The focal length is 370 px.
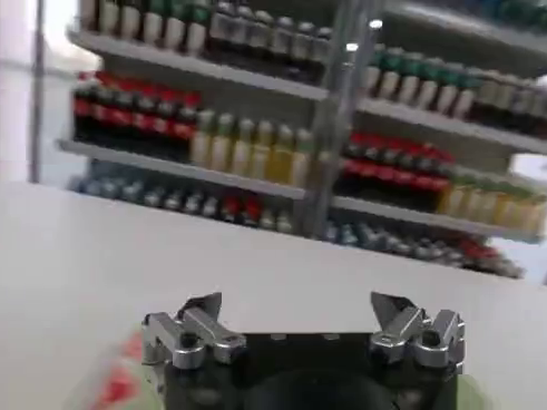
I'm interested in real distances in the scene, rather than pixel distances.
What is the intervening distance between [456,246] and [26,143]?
6.963ft

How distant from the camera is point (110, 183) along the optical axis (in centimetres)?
134.3

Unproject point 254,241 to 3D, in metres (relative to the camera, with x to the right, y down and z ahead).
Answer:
(-0.031, 0.059, 0.600)

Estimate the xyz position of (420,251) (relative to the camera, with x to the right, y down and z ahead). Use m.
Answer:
(0.581, 0.183, 1.443)

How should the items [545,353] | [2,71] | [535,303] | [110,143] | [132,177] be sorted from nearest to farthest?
1. [545,353]
2. [535,303]
3. [110,143]
4. [132,177]
5. [2,71]

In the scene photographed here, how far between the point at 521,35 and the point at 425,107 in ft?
1.365

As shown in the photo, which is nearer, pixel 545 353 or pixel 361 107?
pixel 545 353

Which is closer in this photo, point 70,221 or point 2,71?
point 70,221

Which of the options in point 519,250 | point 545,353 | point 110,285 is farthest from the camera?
point 519,250

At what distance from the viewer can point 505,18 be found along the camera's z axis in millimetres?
1330

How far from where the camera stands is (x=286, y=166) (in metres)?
1.350

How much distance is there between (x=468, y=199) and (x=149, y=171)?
4.223ft

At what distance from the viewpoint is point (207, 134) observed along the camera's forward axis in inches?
51.22

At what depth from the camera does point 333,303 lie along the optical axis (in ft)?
1.503

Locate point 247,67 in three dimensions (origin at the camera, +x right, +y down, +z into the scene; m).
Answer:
(-0.090, -0.483, 1.297)

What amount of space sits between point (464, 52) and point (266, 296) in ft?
4.846

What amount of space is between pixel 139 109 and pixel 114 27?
0.276 metres

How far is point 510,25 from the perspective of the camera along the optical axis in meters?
1.336

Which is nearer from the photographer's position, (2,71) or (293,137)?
(293,137)

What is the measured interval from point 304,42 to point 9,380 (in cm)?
126.3

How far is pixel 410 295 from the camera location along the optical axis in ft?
1.739

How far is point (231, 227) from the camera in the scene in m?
0.638

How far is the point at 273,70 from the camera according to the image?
4.294ft
